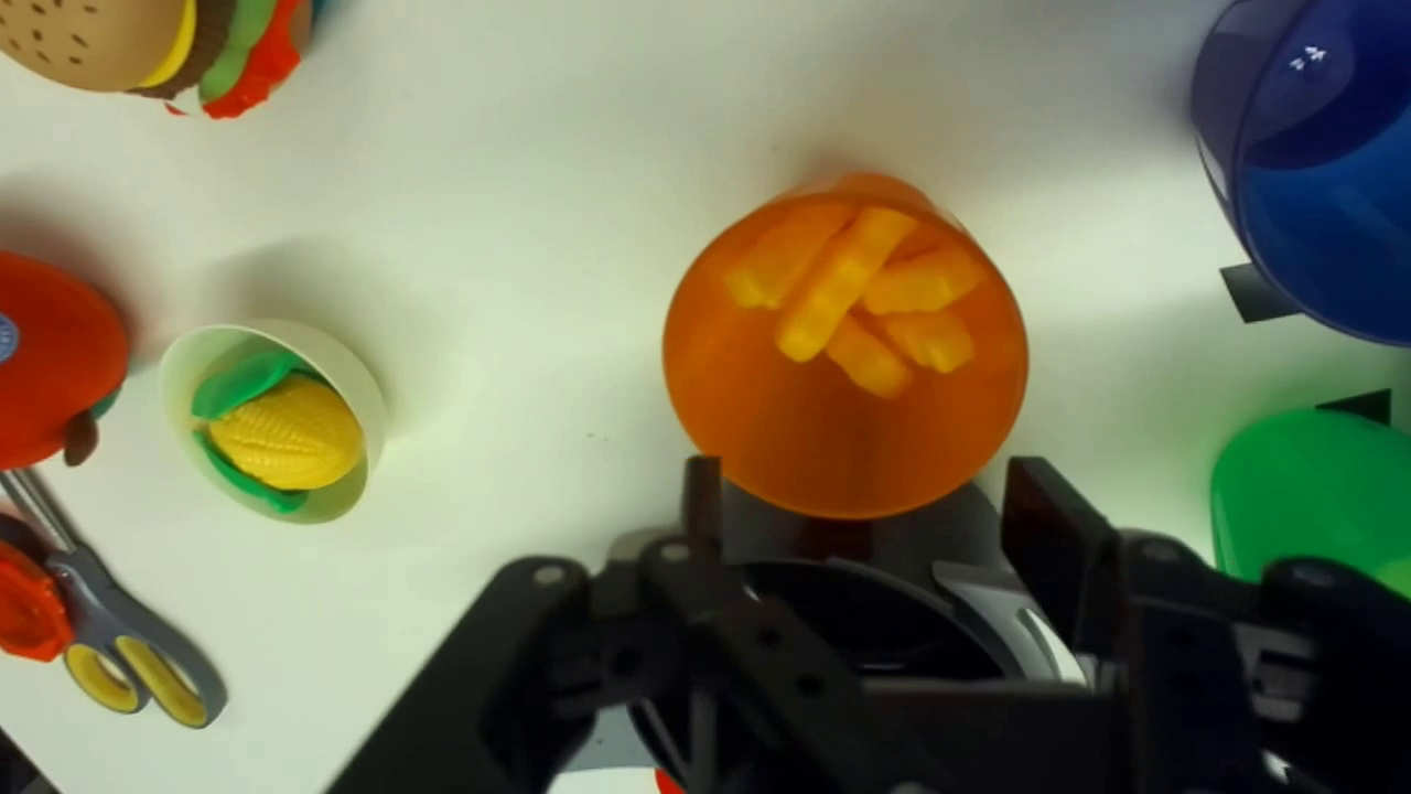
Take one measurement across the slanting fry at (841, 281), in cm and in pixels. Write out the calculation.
Actual size: about 1.5 cm
Opposite edges: (815, 261), (861, 296)
Size in pixels = sqrt((861 - 815)^2 + (296 - 261)^2) = 58 px
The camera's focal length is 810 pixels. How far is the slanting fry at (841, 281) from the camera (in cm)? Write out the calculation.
Distance = focal length * actual size / size in pixels = 810 * 1.5 / 58 = 20.9 cm
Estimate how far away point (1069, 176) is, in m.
0.22
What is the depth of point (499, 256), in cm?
27.3
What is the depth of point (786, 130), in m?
0.23
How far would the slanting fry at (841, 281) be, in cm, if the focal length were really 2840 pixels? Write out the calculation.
Distance = focal length * actual size / size in pixels = 2840 * 1.5 / 58 = 73.4 cm
